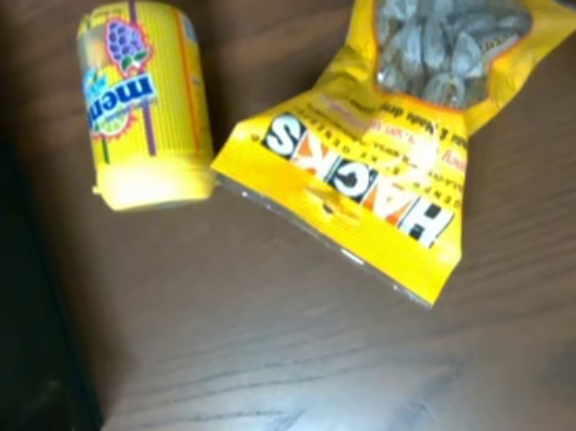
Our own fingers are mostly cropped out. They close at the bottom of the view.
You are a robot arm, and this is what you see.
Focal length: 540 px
<question>Gripper-to-yellow bag seen at column 407, row 113 alignment offset, please. Round it.</question>
<answer>Right by 3 cm; up by 2 cm</answer>
